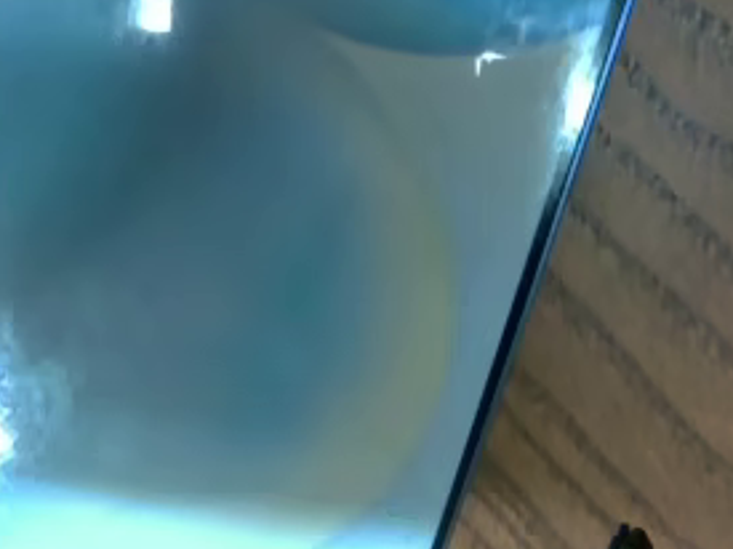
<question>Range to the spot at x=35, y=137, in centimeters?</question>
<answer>10.0 centimeters.</answer>
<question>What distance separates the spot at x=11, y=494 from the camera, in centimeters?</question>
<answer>12.1 centimeters.</answer>
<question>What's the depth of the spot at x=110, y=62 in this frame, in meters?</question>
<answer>0.097 meters.</answer>
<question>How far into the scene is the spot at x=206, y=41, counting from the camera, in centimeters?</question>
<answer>9.7 centimeters.</answer>
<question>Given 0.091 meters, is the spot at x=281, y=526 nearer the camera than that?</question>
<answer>Nope.</answer>
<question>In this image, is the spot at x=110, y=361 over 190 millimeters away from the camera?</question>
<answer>Nope.</answer>
